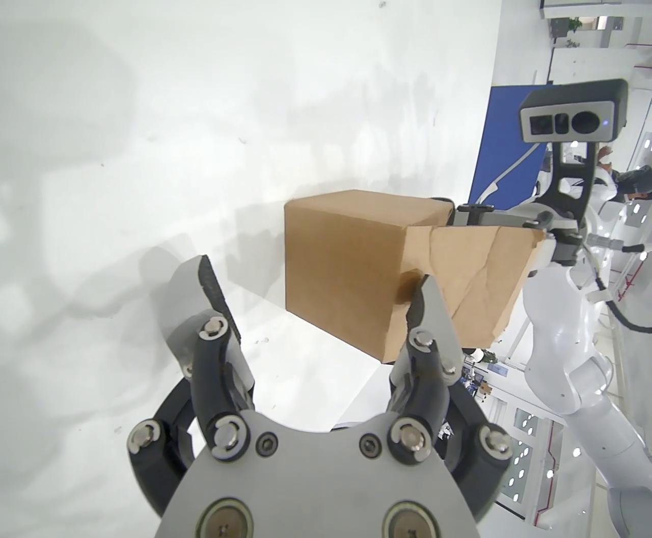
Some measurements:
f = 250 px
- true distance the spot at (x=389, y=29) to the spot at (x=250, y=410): 265 mm
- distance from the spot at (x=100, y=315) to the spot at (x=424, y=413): 125 mm
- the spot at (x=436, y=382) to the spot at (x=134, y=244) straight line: 124 mm
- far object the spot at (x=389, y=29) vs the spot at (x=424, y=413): The spot at (x=389, y=29)
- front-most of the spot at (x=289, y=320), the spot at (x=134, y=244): The spot at (x=134, y=244)
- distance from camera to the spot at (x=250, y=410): 67 mm
